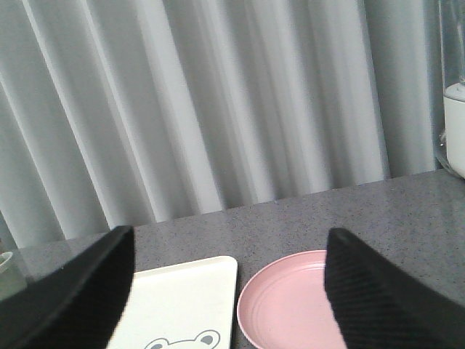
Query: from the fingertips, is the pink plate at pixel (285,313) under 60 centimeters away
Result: Yes.
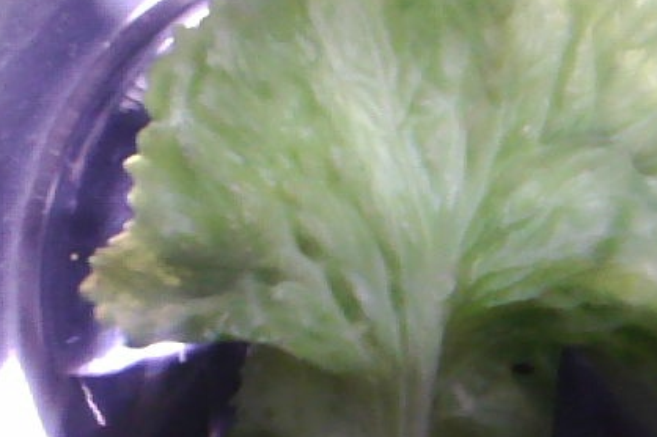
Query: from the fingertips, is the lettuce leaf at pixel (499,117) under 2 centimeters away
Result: No.
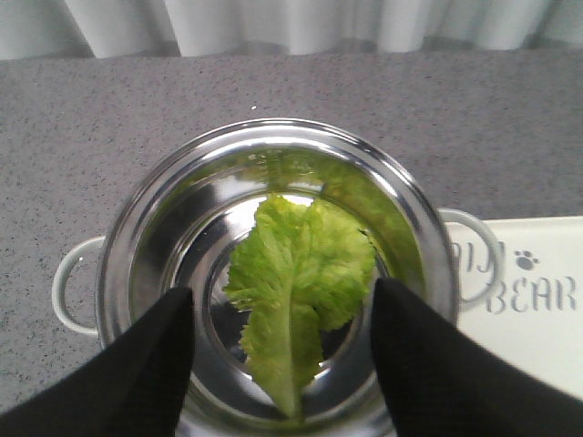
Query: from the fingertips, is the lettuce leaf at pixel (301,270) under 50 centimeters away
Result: Yes.
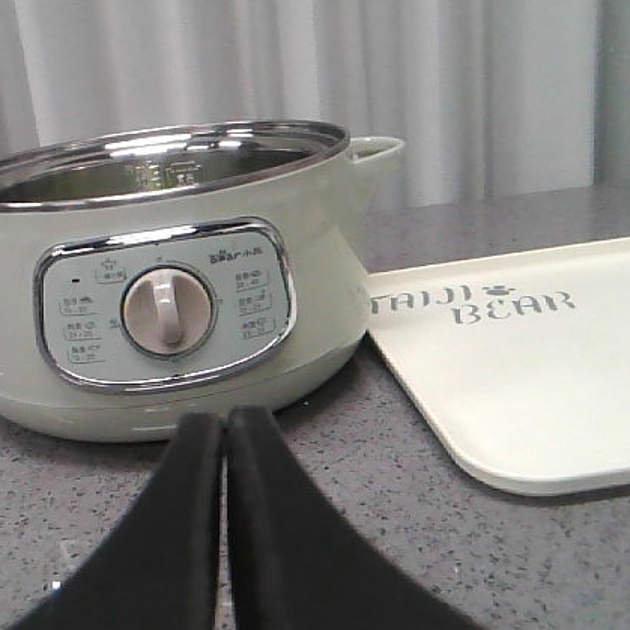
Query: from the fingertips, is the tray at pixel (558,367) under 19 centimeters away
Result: No.
